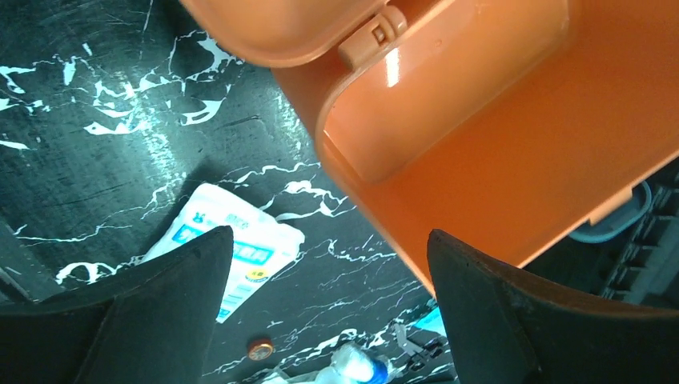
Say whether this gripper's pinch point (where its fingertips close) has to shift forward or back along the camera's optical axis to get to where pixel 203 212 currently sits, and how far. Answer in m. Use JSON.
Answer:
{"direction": "forward", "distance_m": 0.082}

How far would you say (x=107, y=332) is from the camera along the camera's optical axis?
0.219 ft

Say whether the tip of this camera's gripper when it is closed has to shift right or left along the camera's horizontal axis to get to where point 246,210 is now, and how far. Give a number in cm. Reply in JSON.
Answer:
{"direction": "left", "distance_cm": 5.9}

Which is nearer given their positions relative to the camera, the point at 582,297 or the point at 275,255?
the point at 582,297

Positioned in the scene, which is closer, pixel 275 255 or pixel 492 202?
pixel 492 202

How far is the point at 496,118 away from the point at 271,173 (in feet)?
0.587

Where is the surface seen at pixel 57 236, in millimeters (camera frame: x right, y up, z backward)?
(-184, -27, -228)

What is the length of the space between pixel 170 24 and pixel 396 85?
0.148 m

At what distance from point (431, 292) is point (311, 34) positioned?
0.135m

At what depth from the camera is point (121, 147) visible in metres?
0.211

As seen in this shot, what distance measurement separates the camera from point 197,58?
19.9 centimetres

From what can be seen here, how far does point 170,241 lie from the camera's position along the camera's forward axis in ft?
0.780

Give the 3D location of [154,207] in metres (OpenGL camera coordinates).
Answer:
(-0.125, -0.008, -0.239)

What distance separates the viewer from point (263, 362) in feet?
1.238

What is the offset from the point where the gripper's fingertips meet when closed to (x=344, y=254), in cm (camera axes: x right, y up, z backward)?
(1.3, -3.8, -17.7)

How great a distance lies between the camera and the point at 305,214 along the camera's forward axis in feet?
0.937

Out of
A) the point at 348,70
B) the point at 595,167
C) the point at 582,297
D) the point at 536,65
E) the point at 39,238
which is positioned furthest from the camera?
the point at 536,65

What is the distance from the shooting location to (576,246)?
342 mm

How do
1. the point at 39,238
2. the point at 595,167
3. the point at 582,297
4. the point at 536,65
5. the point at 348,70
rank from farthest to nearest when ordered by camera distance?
1. the point at 536,65
2. the point at 39,238
3. the point at 595,167
4. the point at 348,70
5. the point at 582,297

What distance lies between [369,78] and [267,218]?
0.123 meters

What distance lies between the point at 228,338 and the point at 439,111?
11.20 inches

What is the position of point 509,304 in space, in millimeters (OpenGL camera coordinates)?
(41, -25, -80)

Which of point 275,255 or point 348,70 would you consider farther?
point 275,255

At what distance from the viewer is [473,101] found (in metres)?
0.279

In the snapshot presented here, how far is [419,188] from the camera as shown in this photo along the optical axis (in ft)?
0.871

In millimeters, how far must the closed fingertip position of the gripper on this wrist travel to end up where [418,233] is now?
106

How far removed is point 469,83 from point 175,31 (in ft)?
0.685
